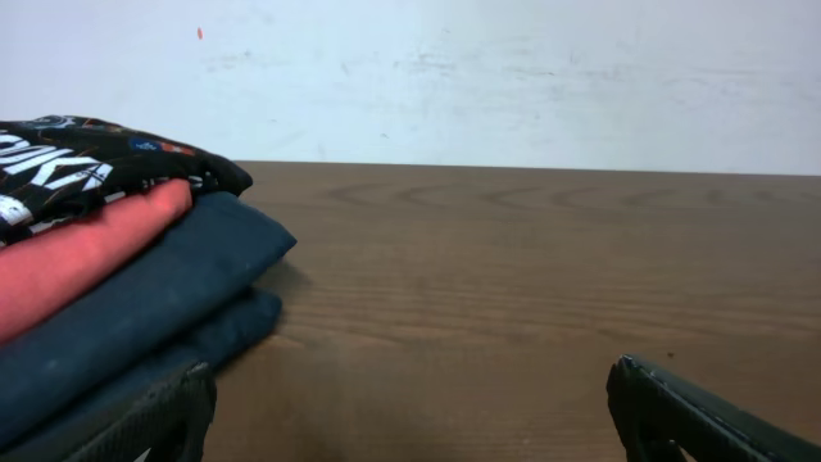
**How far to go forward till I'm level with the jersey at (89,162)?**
About 152 millimetres.

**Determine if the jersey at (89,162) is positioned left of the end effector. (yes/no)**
Yes.

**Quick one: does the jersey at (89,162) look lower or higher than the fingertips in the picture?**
Higher.

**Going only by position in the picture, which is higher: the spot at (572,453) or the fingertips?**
The fingertips.

